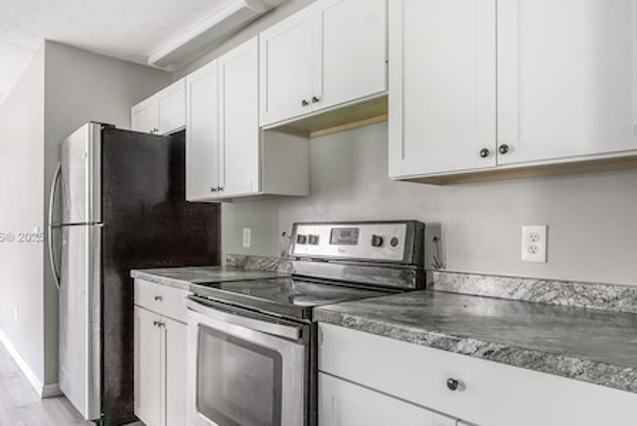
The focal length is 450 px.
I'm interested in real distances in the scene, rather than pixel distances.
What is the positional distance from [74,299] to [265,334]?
6.05ft

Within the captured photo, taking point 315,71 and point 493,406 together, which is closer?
point 493,406

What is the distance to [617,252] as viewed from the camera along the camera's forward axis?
138 cm

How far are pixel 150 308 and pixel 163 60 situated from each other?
1963 millimetres

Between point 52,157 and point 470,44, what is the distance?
2.90 m

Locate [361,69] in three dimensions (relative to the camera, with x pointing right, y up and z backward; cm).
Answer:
(16, 54, -176)

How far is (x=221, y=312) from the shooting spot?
5.56 ft

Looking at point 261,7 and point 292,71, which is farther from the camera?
point 261,7

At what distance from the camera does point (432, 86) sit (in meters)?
1.51

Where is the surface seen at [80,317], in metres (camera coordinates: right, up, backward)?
(-1.42, -0.62, -2.67)

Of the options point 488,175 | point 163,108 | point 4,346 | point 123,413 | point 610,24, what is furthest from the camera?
point 4,346

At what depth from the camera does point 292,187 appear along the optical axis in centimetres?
236

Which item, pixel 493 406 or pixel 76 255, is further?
pixel 76 255

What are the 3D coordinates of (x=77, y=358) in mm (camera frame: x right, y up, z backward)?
(-1464, -886, -2711)

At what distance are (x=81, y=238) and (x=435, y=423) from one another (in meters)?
2.35

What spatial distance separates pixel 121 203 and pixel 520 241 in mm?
2140

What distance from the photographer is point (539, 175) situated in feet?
5.04

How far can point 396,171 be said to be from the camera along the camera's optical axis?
5.29 ft

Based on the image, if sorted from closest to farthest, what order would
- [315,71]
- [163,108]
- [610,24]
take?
[610,24] < [315,71] < [163,108]

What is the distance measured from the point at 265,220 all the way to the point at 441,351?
70.9 inches

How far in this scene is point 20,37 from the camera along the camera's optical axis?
318 centimetres

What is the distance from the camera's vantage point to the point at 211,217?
309 centimetres

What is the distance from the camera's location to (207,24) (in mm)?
2893
